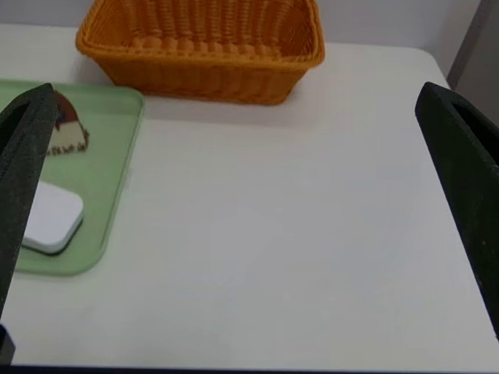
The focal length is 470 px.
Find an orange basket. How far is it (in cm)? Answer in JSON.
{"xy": [185, 40], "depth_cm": 69.3}
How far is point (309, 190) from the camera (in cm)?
49.4
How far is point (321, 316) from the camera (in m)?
0.392
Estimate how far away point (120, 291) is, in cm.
40.8
